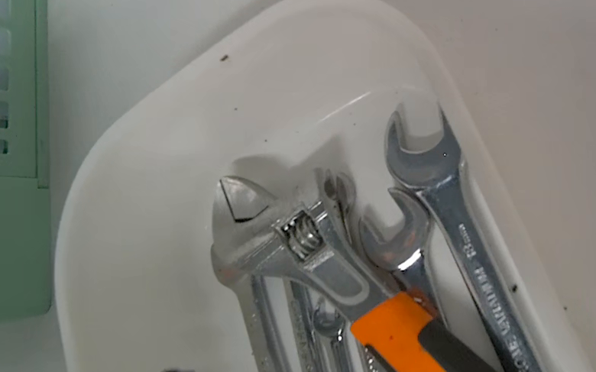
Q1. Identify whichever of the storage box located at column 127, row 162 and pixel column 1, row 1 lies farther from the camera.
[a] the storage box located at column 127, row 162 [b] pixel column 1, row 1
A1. b

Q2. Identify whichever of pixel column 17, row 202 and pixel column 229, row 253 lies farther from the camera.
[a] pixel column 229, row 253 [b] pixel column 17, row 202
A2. b

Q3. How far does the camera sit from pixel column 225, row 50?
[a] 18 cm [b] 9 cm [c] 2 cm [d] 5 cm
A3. a

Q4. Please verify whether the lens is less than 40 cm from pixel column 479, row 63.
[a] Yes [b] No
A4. a

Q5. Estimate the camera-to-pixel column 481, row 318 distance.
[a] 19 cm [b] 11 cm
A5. a

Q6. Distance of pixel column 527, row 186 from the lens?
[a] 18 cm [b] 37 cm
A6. a

